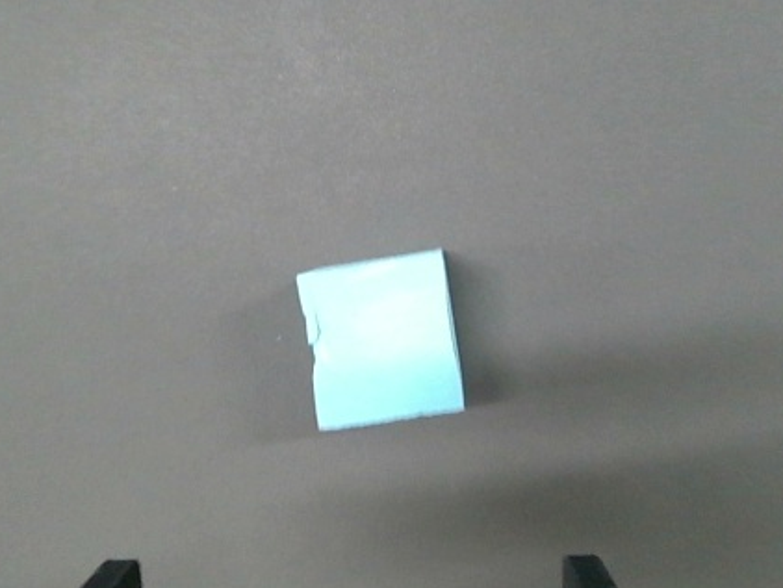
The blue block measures 5.4 centimetres across.
